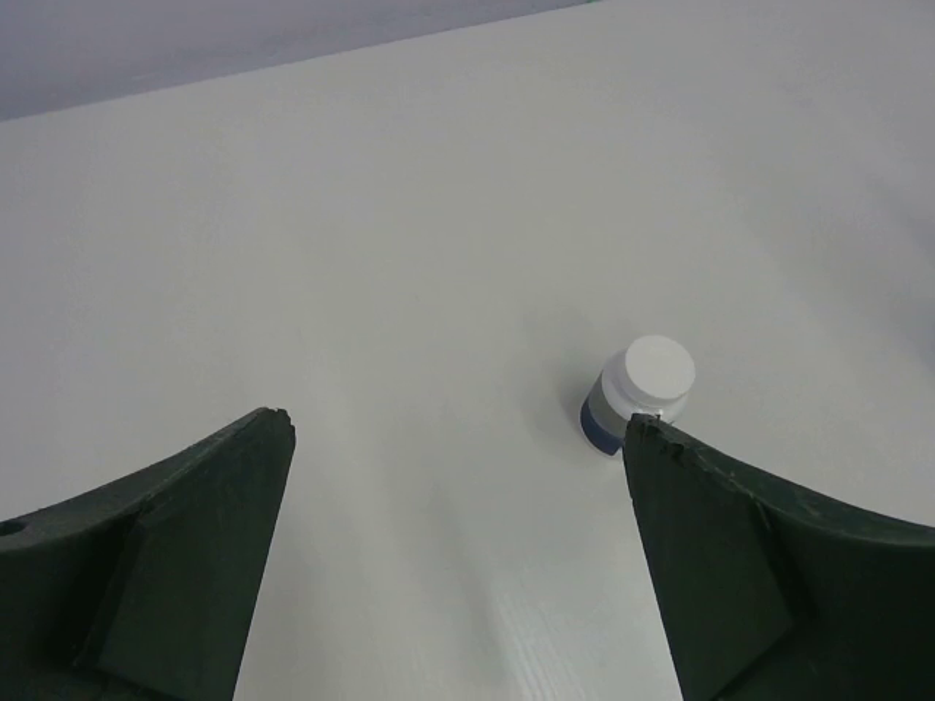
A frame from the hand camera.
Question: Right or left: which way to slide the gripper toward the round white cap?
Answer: From what I can see, right.

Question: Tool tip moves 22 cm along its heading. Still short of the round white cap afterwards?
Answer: No.

